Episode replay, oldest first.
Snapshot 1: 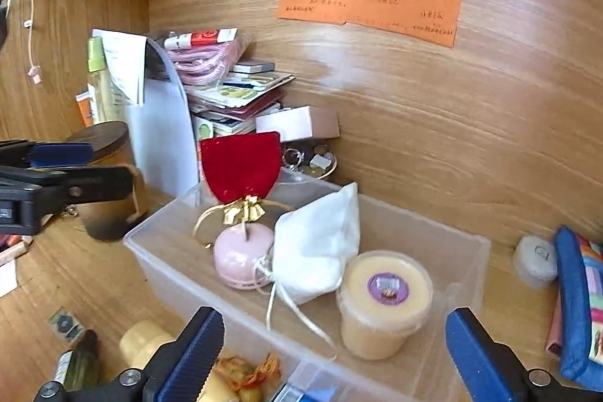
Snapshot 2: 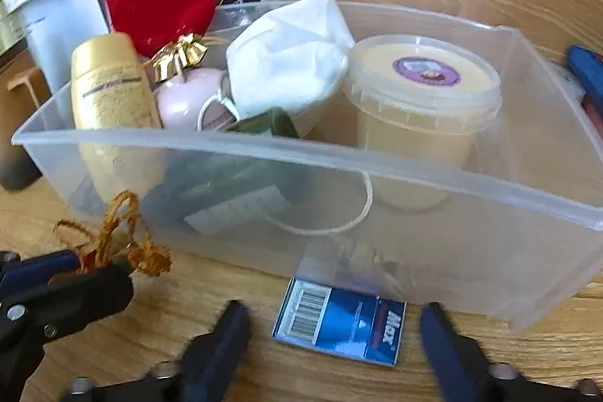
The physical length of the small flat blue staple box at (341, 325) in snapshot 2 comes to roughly 4.7 centimetres.
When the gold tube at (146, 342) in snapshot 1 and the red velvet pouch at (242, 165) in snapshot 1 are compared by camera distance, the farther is the red velvet pouch.
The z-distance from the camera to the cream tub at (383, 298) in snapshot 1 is 20.5 centimetres.
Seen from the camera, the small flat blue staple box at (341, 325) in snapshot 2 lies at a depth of 11.5 centimetres.
